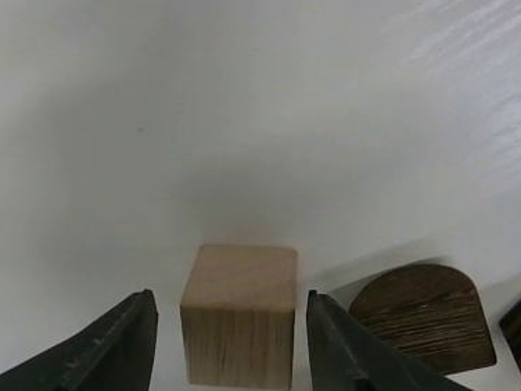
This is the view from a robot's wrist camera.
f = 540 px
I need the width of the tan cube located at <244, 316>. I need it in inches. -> 1.2 in.
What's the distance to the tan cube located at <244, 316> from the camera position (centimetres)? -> 13.7 cm.
